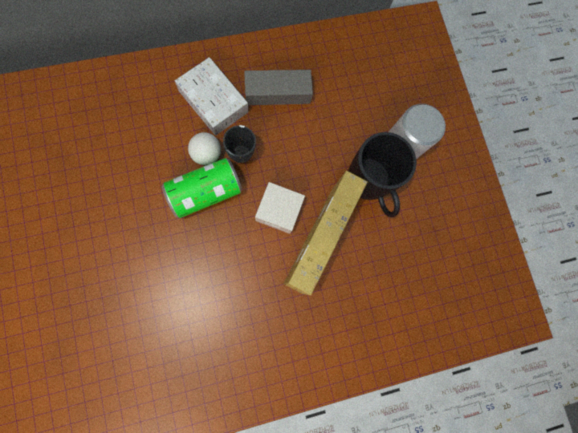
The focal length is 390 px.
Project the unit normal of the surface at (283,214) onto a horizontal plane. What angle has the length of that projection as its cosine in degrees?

90°

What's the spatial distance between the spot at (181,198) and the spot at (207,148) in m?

0.098 metres

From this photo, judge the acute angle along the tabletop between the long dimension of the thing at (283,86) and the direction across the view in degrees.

4°

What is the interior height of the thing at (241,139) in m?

0.065 metres

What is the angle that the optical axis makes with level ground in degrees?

79°

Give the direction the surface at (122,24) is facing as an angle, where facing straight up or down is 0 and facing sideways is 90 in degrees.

90°

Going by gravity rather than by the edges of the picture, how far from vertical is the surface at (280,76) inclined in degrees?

90°

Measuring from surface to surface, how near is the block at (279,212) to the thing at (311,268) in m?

0.031 metres

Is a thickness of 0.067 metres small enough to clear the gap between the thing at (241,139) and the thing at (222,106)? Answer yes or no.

no

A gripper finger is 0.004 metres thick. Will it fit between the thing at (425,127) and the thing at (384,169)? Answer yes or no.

yes

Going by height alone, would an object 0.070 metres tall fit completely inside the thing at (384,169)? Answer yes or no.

yes

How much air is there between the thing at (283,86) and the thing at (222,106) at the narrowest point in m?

0.006 metres

